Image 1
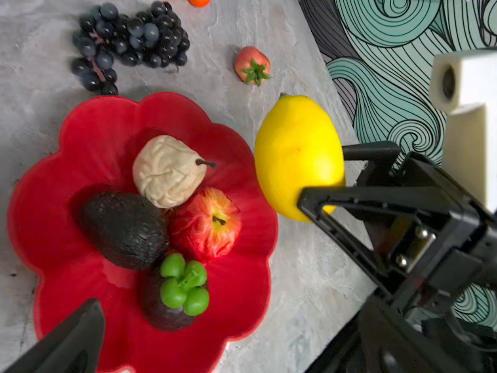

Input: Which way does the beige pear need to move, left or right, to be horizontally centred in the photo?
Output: right
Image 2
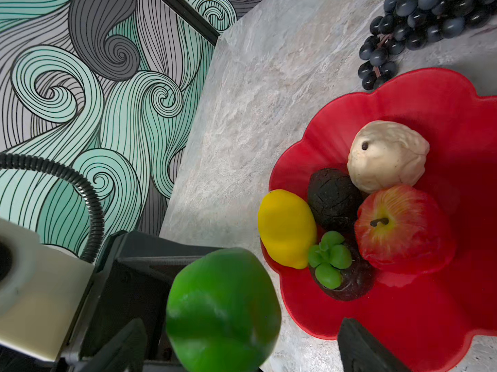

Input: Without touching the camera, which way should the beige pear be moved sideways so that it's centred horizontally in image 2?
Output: left
